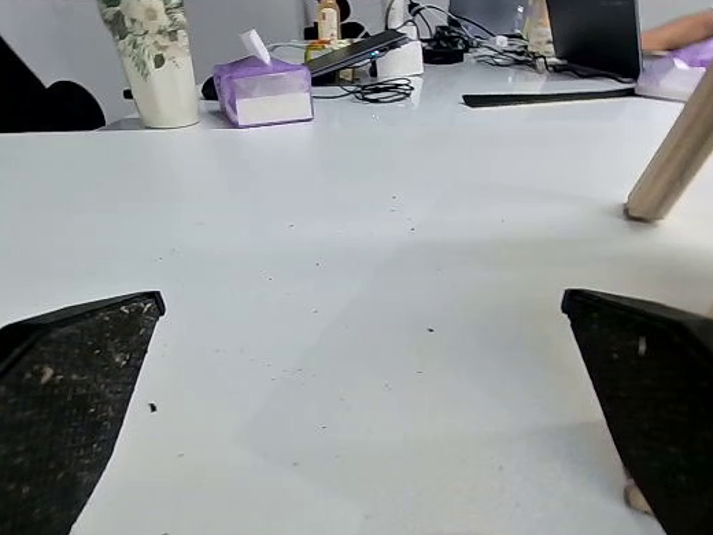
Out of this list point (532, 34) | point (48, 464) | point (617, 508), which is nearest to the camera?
point (48, 464)

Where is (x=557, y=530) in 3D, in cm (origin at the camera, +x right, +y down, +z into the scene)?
(5.5, 7.2, 11.4)

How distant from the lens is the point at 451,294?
0.695 ft

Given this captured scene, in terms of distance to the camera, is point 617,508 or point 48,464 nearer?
point 48,464

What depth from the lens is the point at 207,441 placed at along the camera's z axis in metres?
0.14

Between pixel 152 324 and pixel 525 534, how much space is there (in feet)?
0.37

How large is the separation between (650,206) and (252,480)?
28.0cm

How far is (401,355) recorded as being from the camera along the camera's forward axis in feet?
0.57

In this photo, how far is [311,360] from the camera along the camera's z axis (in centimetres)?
17.0

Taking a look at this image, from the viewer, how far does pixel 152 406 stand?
0.15m

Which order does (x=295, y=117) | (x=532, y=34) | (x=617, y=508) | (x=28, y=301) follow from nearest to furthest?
(x=617, y=508) → (x=28, y=301) → (x=295, y=117) → (x=532, y=34)

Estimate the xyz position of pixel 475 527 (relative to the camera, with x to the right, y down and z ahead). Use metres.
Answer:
(0.033, 0.072, 0.114)

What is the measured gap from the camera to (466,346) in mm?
178

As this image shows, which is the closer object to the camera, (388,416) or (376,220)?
(388,416)

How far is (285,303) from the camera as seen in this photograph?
20.4 centimetres

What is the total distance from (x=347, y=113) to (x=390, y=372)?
502mm

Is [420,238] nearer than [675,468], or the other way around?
[675,468]

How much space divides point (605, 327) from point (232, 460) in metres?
0.11

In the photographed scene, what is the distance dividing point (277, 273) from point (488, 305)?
0.368 ft

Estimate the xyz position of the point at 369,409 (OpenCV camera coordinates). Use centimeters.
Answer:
(0.5, 5.1, 14.9)

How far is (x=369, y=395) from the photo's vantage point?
0.506 feet

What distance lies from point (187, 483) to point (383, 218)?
0.20 m

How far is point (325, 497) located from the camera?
0.397 ft
